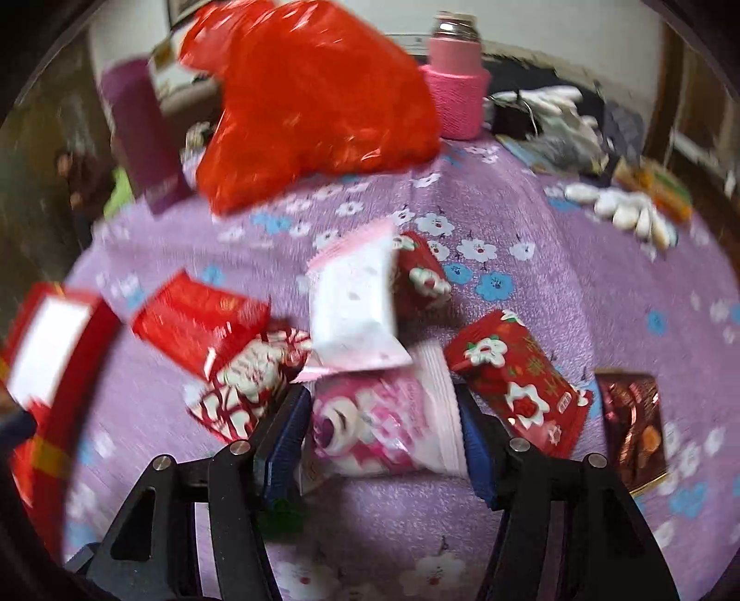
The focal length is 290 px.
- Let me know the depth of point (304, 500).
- 10.0 cm
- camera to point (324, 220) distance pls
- 20.6 cm
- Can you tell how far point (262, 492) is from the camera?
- 6.2 cm
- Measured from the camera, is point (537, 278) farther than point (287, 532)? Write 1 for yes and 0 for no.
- 1
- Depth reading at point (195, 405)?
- 10.9 cm
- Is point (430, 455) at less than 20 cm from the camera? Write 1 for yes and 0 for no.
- 1
